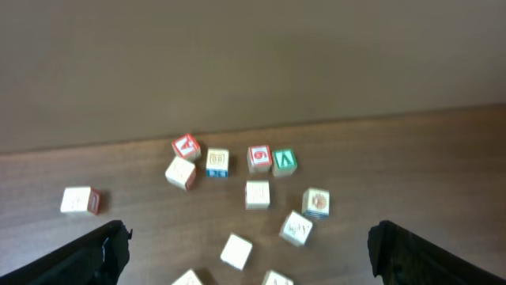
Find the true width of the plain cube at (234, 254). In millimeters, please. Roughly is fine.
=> Approximately 29mm.
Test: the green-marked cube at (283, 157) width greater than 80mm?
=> No.
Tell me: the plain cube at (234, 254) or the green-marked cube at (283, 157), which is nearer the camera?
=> The plain cube.
